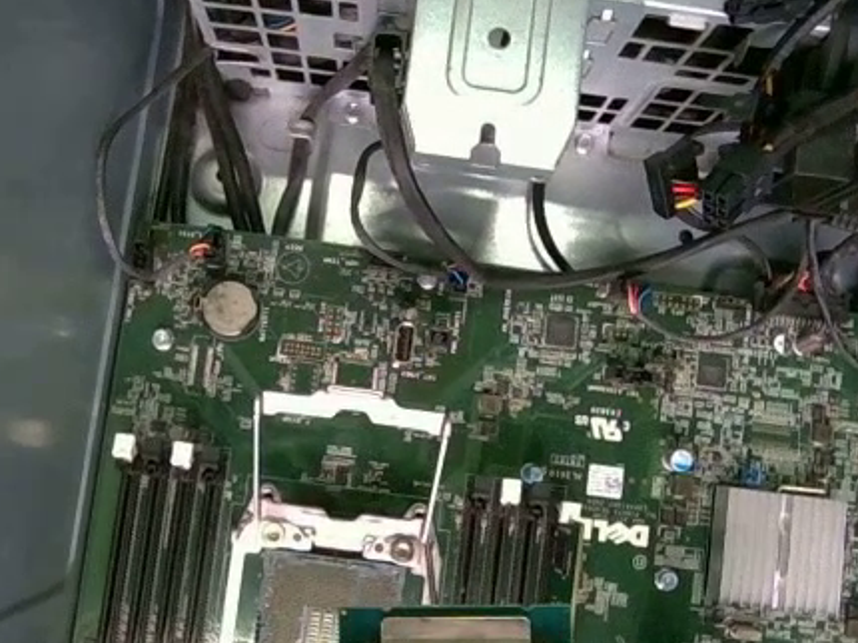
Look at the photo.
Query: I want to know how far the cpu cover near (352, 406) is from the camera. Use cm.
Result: 29.1 cm
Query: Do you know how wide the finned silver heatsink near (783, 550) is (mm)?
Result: 46 mm
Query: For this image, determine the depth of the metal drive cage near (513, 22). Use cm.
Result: 21.9 cm
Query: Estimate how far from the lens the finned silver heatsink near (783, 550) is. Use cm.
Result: 27.7 cm
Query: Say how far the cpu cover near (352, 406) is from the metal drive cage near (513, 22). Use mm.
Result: 141 mm
